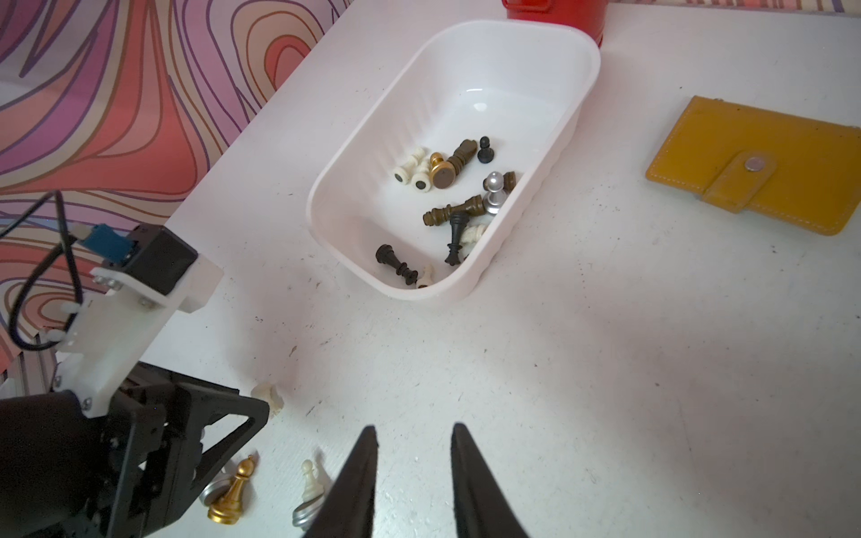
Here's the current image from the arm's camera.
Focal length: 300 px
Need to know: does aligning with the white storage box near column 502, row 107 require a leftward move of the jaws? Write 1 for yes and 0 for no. 0
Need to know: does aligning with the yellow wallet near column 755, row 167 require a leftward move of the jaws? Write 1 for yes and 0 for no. 0
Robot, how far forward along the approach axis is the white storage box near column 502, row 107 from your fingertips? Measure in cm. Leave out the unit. 29.5
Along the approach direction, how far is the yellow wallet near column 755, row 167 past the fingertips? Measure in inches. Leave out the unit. 5.8
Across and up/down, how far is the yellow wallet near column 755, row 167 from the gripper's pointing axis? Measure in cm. 22.7 to the right, 5.4 up
